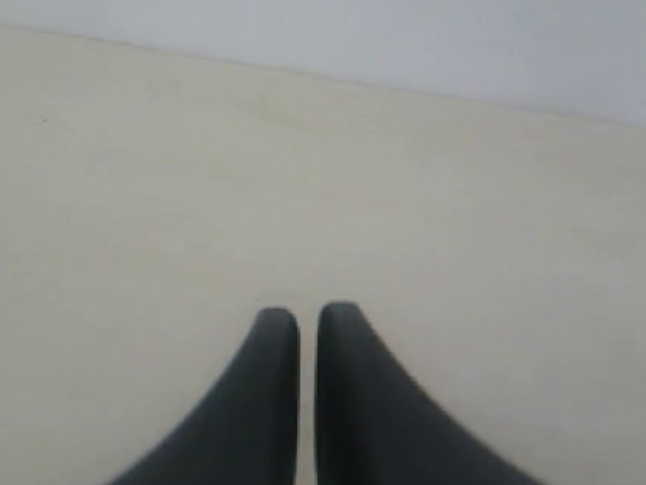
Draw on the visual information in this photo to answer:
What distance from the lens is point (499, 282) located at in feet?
1.532

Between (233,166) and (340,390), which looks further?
(233,166)

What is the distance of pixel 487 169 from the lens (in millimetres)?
583

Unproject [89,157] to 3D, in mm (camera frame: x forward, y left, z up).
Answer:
(502, 154, 56)

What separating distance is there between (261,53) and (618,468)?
1.415 feet

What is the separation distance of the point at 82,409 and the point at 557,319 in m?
0.263

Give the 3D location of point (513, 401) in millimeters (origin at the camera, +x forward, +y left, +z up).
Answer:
(386, -93, -77)

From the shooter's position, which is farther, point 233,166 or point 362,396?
point 233,166

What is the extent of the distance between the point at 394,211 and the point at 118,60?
285mm

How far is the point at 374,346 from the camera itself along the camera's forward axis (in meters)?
0.102

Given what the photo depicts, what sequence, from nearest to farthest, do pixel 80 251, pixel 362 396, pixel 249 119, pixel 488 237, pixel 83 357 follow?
pixel 362 396, pixel 83 357, pixel 80 251, pixel 488 237, pixel 249 119

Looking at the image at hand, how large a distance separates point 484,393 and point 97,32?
1.492 feet

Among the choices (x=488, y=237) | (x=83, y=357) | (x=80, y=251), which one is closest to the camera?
(x=83, y=357)

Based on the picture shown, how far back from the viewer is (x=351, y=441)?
0.080m

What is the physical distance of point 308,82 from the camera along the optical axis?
66.3 centimetres

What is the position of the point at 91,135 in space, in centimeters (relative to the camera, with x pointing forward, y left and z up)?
(52.5, 16.0, 7.4)

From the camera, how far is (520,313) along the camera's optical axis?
44.5 centimetres

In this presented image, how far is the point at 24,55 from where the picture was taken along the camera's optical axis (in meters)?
0.611

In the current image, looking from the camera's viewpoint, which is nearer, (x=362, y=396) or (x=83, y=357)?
(x=362, y=396)

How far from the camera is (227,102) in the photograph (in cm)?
60.3

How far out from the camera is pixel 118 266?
1.370ft

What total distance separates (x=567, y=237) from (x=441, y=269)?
0.109 meters

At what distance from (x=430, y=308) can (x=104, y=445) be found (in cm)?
19.2
